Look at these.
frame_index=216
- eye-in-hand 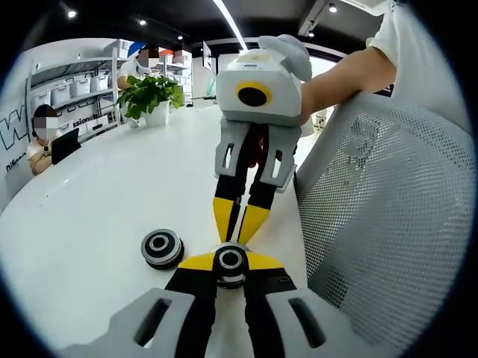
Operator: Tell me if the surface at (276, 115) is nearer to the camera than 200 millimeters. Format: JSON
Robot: {"value": true}
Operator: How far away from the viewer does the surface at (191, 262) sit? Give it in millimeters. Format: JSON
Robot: {"value_mm": 91}
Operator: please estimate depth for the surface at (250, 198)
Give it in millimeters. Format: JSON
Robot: {"value_mm": 142}
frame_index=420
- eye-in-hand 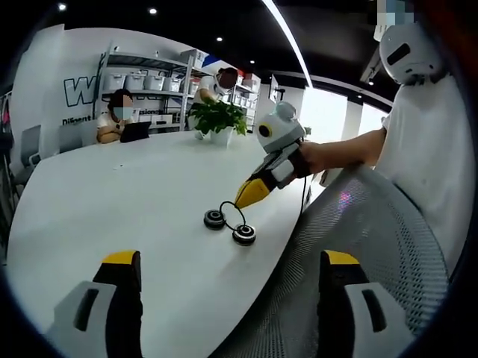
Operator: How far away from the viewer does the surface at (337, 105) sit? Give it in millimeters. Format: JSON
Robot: {"value_mm": 4381}
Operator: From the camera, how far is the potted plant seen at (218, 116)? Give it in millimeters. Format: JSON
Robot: {"value_mm": 888}
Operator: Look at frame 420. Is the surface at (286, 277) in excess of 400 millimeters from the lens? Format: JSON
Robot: {"value": false}
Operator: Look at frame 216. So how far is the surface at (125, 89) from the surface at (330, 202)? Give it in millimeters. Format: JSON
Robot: {"value_mm": 943}
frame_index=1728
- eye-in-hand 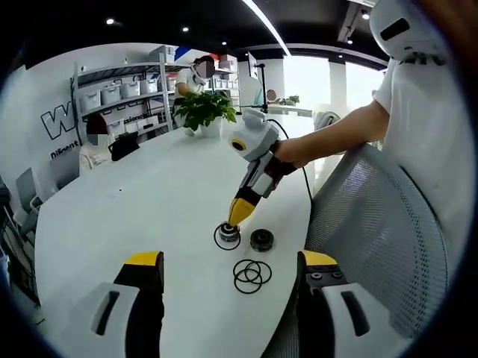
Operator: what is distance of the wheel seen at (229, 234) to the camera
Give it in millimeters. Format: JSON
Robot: {"value_mm": 278}
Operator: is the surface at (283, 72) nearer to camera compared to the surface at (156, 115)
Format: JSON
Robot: {"value": false}
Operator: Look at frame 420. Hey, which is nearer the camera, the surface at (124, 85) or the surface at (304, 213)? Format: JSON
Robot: {"value": "surface at (304, 213)"}
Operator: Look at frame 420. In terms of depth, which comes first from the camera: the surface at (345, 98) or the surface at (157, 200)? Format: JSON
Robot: {"value": "surface at (157, 200)"}
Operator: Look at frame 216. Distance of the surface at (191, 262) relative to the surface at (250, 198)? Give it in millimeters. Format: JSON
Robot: {"value_mm": 76}
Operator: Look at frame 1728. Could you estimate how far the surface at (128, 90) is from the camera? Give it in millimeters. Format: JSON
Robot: {"value_mm": 1555}
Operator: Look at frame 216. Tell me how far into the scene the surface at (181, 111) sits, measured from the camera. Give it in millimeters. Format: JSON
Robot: {"value_mm": 1151}
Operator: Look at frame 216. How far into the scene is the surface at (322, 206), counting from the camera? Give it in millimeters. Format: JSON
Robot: {"value_mm": 190}
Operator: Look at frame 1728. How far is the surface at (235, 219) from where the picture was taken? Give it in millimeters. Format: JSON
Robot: {"value_mm": 244}
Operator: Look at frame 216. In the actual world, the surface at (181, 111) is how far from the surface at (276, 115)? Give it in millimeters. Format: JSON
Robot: {"value_mm": 1243}
